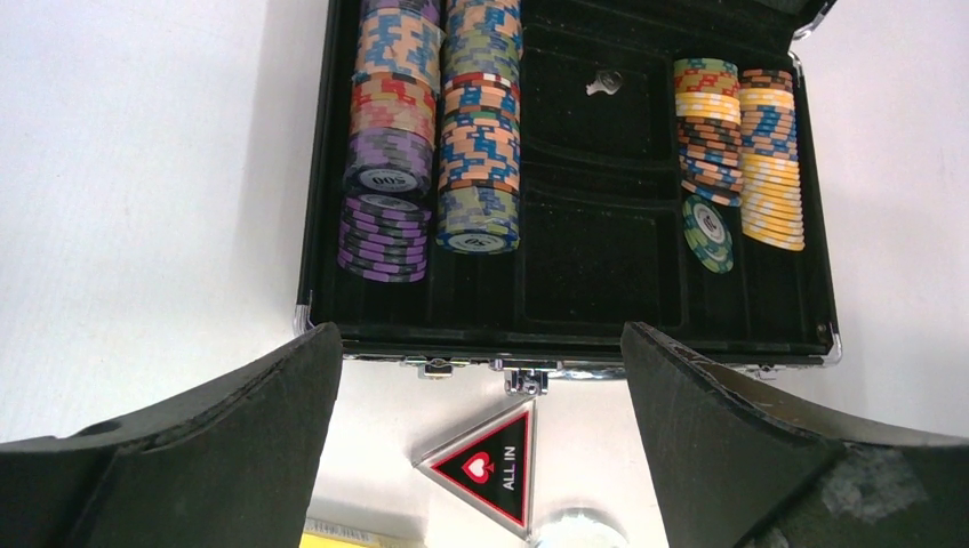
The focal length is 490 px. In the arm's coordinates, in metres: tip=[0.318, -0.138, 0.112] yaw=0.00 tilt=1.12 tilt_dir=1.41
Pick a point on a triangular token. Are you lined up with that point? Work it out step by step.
Triangular token: at (479, 465)
Spot straight below the gripper: (434, 348)
Gap right in the picture ≈ 0.032 m
Gap up in the picture ≈ -0.054 m
Picture right, in the arm's axes = (cos(yaw), sin(yaw)) = (cos(0.00), sin(0.00)) = (1.000, 0.000)
Picture up, in the arm's axes = (-sin(yaw), cos(yaw)) = (0.000, 1.000)
Move = gap right × picture right + gap up × picture up = 0.032 × (1.000, 0.000) + (-0.054) × (0.000, 1.000) = (0.032, -0.054) m
New position = tip + move = (0.318, -0.138) + (0.032, -0.054) = (0.350, -0.192) m
Length of the move = √(0.032² + (-0.054)²) = 0.063 m
Lined up (within 0.02 m)? 0.063 ≥ 0.02, so no
